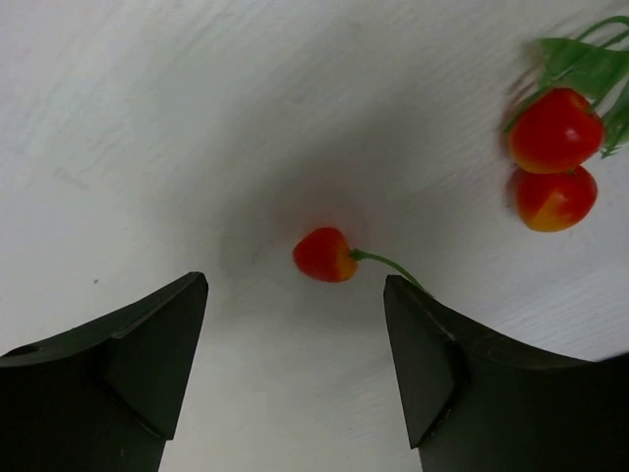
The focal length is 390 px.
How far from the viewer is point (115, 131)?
136mm

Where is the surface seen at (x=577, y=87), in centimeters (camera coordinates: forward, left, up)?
(11.1, -7.8, 4.4)

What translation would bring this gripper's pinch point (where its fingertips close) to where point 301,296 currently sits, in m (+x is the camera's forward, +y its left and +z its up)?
(0.025, -0.003, -0.009)

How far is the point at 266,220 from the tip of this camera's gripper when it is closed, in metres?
0.027

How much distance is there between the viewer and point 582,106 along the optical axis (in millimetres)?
107

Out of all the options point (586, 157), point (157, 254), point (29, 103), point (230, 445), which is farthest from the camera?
point (230, 445)

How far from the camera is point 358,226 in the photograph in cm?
15.2

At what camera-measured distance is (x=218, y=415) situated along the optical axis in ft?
0.765

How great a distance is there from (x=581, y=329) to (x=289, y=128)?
0.163 metres

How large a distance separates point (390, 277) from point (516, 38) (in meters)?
0.087

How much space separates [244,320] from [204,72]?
0.365ft

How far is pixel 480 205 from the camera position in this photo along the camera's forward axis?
0.144 m

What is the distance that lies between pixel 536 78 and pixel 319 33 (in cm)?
6.9

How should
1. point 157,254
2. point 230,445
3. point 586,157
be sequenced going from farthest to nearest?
point 230,445
point 157,254
point 586,157

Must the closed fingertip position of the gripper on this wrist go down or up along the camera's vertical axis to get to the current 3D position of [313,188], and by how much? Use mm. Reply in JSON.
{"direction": "up", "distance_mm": 36}

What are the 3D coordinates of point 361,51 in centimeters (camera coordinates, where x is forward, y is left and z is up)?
(11.8, -1.7, 5.8)

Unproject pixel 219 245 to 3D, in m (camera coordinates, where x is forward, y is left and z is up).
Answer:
(0.161, 0.036, -0.002)

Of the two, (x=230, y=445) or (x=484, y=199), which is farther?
(x=230, y=445)

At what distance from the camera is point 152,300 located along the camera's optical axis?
11.2 centimetres

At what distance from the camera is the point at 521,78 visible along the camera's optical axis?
11.9cm

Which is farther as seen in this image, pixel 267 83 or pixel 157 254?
pixel 157 254

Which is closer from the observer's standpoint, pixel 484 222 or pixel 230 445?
pixel 484 222

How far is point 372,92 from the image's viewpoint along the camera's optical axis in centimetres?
12.4

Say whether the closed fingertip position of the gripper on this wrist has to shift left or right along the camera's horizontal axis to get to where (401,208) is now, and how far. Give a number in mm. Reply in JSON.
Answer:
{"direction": "right", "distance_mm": 41}

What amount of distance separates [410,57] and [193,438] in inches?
9.88

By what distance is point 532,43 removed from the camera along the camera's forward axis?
4.48 inches

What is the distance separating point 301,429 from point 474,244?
0.518ft
